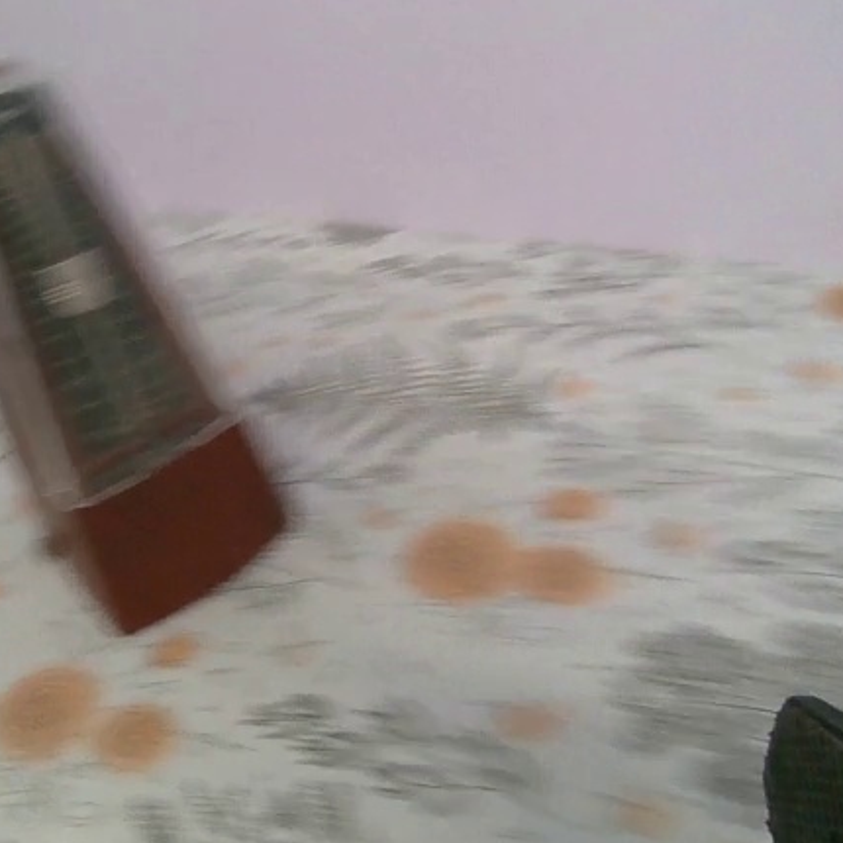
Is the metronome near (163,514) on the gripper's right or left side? left
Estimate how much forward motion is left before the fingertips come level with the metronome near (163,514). 0.211 meters
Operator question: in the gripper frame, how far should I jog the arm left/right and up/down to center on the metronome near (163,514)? left 0.077 meters, down 0.087 meters
